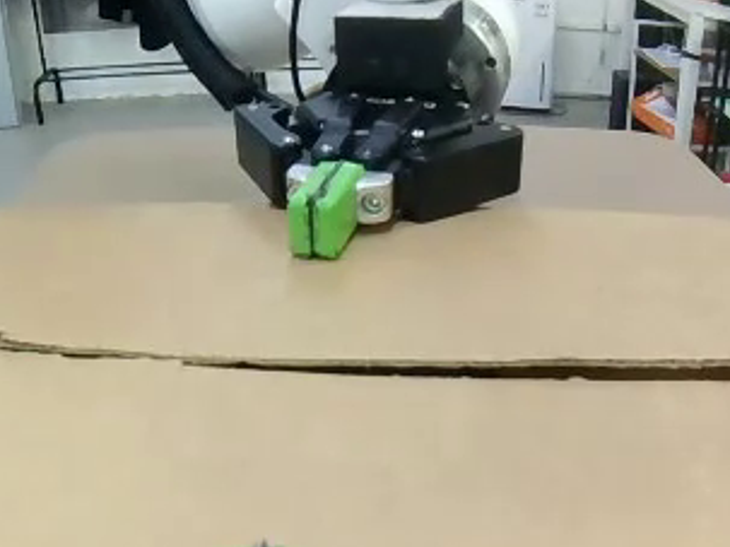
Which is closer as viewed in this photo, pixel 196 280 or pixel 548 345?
pixel 548 345

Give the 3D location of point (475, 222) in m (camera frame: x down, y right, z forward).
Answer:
(-0.020, 0.044, 0.342)

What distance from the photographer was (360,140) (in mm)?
345

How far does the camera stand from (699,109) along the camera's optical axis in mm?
2742

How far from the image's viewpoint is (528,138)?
783mm

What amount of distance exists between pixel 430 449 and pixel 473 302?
7.7cm

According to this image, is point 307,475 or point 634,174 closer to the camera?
point 307,475

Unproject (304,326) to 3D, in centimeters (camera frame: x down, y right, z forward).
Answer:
(1.6, -1.9, 26.6)

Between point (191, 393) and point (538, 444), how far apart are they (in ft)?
0.312

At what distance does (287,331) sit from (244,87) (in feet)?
0.995

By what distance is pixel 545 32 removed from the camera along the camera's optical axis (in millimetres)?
3698

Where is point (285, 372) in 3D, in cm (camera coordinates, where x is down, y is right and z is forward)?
(2.9, -2.3, 25.0)

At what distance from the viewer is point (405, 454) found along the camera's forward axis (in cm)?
21.2

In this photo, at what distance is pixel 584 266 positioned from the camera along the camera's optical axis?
0.305 meters

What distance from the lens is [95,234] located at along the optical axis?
1.084ft

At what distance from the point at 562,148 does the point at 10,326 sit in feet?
1.951

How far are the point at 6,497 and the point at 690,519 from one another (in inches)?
6.54

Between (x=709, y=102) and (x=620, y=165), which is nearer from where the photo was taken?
(x=620, y=165)

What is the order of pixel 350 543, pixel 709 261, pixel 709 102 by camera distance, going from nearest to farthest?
1. pixel 350 543
2. pixel 709 261
3. pixel 709 102

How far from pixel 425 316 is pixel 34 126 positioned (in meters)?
3.792

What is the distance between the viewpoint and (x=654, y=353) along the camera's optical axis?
0.251 meters

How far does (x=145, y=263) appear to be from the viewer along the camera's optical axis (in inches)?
11.99

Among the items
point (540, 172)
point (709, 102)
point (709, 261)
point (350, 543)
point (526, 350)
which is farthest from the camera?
point (709, 102)
